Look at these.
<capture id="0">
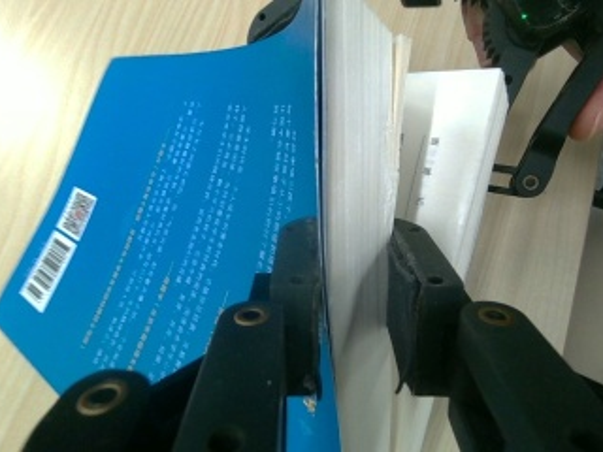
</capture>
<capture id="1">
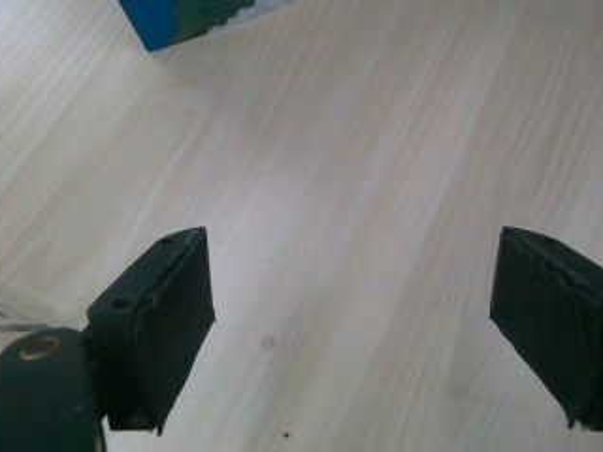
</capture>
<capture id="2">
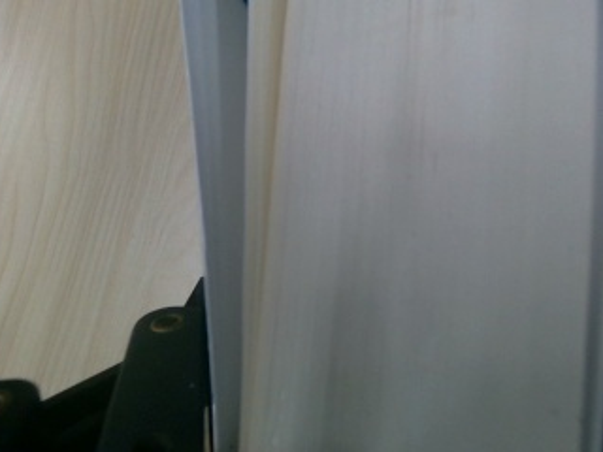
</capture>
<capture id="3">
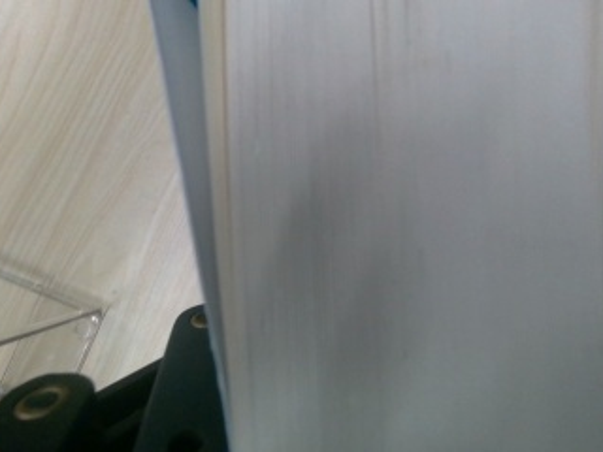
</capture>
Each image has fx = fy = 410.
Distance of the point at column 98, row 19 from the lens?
30 centimetres
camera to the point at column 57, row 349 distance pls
29 centimetres
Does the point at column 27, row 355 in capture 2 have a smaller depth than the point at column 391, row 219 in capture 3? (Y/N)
N
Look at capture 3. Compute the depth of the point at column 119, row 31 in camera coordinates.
30 centimetres
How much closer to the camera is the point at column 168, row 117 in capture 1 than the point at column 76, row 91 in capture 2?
11 centimetres
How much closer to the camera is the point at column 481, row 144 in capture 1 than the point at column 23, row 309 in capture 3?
9 centimetres
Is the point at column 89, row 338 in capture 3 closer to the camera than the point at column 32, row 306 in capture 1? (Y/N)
N
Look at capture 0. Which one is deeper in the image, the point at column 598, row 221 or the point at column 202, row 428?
the point at column 598, row 221
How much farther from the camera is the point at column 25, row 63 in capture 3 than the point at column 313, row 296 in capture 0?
22 centimetres
